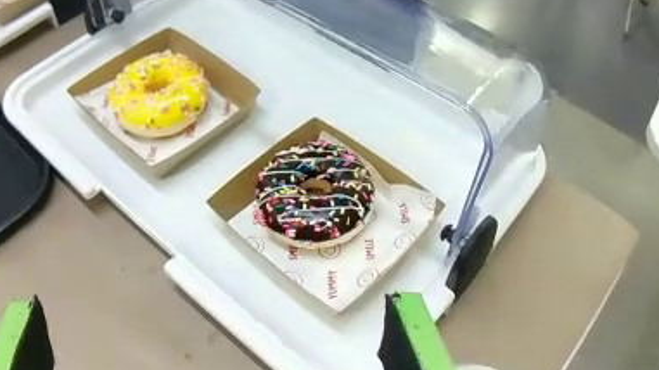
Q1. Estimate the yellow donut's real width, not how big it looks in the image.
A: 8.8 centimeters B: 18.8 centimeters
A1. A

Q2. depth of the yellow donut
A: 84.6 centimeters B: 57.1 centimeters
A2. B

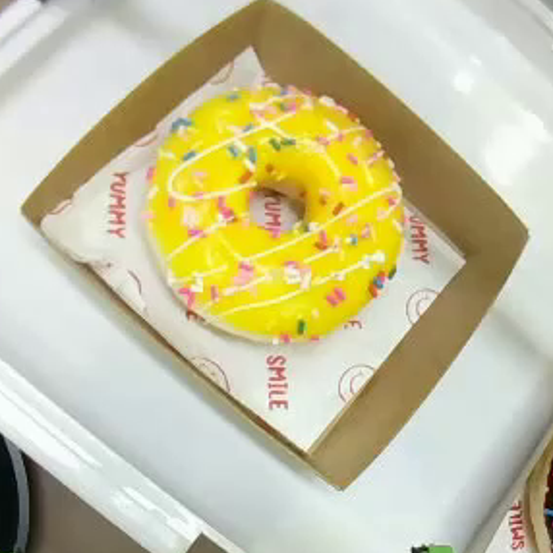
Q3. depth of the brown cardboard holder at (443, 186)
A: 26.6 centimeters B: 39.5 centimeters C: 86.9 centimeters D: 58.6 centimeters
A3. A

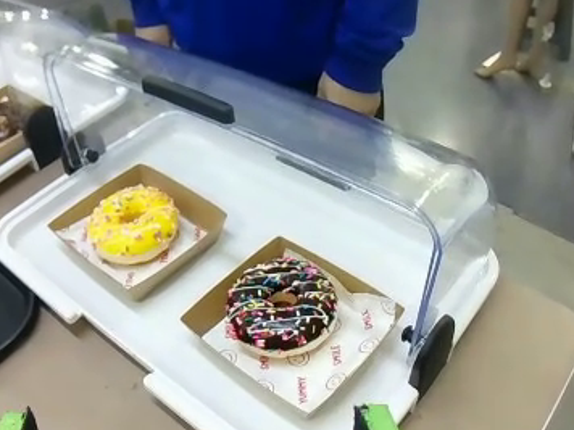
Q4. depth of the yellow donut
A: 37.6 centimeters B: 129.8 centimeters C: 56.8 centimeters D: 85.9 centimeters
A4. C

